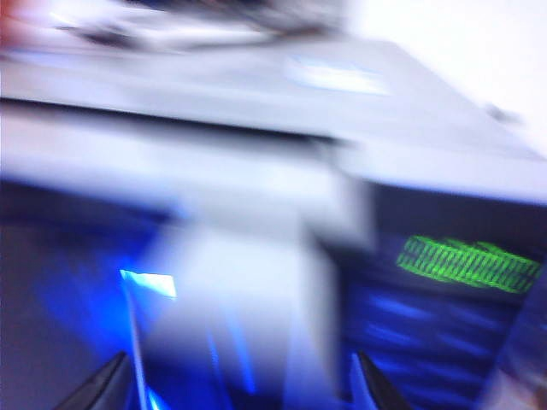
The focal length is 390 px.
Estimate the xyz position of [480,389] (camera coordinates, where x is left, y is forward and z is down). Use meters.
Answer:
(-0.083, 0.160, 0.077)

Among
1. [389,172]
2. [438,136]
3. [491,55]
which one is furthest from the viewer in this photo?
[491,55]

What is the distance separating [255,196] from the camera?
0.13m

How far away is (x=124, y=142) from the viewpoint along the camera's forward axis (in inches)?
5.02

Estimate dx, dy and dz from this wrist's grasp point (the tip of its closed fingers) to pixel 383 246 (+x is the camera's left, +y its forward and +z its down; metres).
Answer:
(-0.044, 0.036, -0.023)

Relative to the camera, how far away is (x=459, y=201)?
12.0cm

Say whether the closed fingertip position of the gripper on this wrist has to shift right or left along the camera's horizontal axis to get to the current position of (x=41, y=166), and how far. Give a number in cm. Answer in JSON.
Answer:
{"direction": "left", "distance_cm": 6.8}

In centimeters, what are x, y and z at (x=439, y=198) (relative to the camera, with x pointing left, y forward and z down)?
(-5.0, 12.0, -0.2)

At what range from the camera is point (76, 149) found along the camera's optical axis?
0.417 feet

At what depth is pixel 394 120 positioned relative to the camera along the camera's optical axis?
0.16 metres

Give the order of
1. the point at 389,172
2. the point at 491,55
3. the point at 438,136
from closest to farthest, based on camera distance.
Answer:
the point at 389,172 → the point at 438,136 → the point at 491,55

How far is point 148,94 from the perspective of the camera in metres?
0.16

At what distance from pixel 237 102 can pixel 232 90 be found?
0.050 feet

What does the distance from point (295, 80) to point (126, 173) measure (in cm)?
11.1

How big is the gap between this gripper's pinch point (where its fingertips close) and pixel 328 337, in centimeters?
6.8

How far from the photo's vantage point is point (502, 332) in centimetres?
14.5

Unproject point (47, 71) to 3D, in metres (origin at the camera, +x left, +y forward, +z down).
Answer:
(0.102, 0.173, -0.059)

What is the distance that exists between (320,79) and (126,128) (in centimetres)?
11.4

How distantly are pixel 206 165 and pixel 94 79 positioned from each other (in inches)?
3.28

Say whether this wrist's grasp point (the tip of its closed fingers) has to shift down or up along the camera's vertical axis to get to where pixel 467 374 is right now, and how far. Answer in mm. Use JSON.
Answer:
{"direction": "down", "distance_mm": 32}

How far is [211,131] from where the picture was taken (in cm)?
14.2

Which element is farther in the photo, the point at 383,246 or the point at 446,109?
the point at 446,109

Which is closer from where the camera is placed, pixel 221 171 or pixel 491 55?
pixel 221 171

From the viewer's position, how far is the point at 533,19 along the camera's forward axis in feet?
1.55

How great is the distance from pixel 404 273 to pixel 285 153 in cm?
5.9

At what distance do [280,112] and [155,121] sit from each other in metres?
0.05

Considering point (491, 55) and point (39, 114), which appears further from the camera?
point (491, 55)
